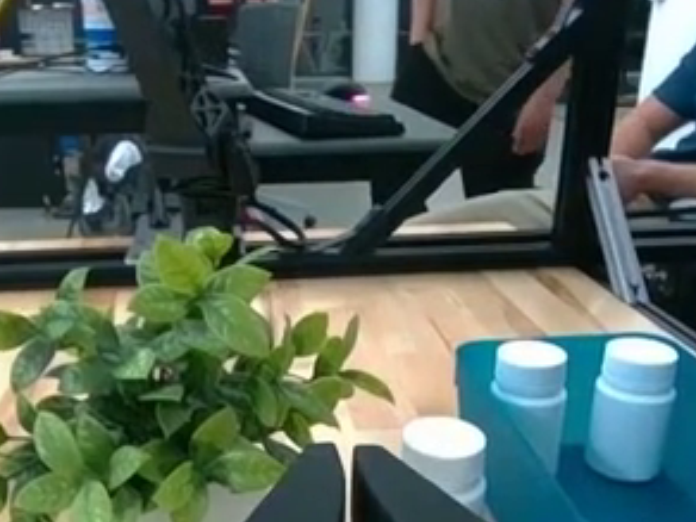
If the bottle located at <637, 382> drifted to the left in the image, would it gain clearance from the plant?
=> No
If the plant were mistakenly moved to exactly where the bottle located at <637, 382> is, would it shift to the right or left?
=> Right
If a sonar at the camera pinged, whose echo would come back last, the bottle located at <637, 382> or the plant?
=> The bottle
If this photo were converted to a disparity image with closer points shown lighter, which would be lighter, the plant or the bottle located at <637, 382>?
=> The plant
